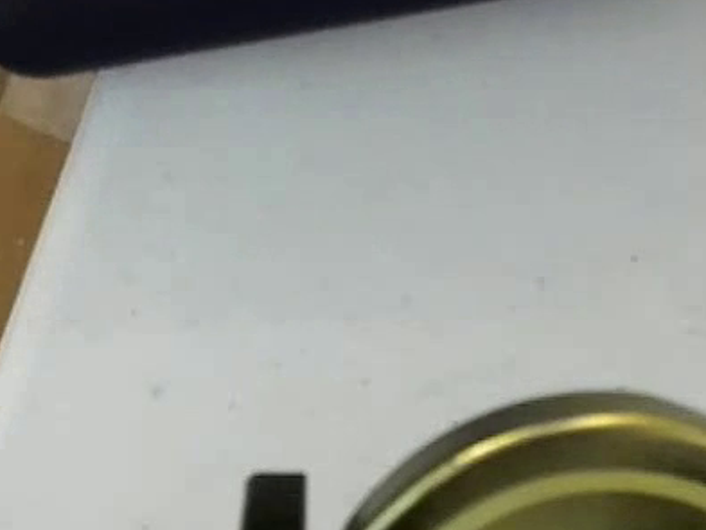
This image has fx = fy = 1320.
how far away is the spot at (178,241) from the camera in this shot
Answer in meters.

0.244 meters

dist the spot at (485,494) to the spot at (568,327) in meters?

0.096 meters

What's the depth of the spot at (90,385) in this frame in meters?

0.249 meters

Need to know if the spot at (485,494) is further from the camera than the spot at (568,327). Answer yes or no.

no

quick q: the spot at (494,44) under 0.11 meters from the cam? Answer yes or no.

no

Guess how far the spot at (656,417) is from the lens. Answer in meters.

0.156 meters

